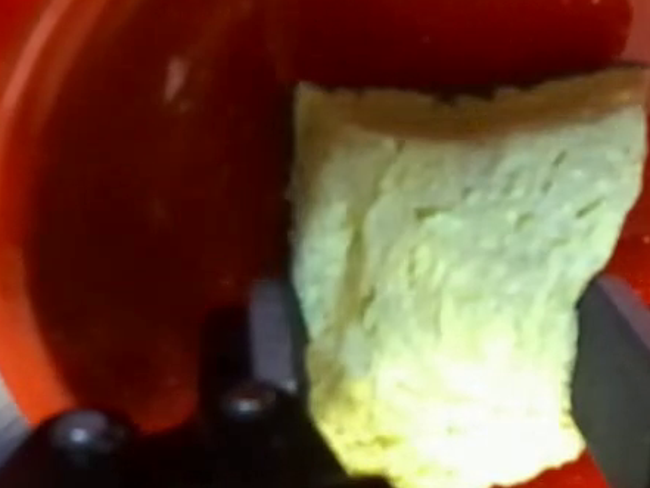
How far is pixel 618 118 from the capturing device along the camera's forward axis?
158mm

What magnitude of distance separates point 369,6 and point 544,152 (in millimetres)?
33

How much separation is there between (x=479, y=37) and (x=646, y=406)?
59 mm

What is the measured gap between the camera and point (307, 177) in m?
0.156

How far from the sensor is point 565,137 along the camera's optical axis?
0.515 feet

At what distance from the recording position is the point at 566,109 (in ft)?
0.520

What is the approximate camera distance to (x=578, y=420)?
0.558 ft

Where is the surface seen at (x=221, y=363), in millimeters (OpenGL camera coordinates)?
(-14, -16, -142)

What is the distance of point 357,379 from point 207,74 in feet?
0.165

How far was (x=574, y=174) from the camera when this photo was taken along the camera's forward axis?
159 mm

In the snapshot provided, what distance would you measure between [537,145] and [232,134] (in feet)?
0.145

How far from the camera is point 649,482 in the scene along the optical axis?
14.3 cm

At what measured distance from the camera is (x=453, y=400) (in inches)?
6.53

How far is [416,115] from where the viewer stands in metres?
0.156

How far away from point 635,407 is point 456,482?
0.116 feet

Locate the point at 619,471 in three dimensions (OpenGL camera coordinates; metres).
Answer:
(0.040, -0.031, -0.153)

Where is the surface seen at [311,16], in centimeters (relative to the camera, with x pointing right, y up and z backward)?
(-0.2, 3.3, -15.7)
